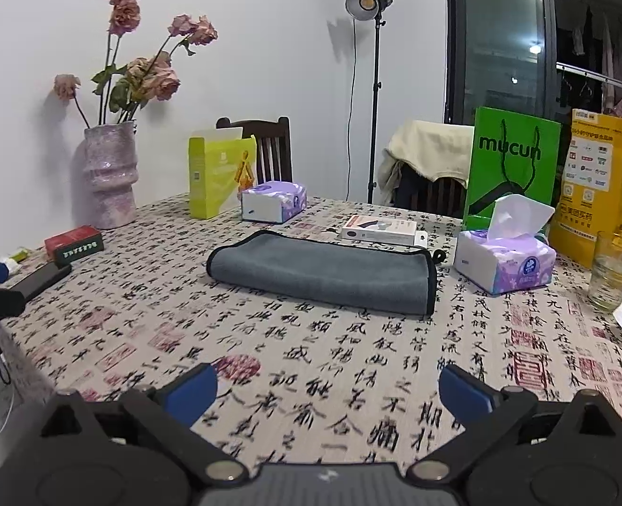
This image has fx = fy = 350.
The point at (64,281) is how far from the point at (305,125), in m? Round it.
approx. 1.37 m
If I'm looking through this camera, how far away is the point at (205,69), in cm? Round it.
approx. 100 cm
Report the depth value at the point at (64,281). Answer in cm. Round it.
approx. 46 cm
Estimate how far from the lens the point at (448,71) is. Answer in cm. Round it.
approx. 178 cm
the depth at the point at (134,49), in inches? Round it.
approx. 29 in
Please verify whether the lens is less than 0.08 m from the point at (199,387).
no
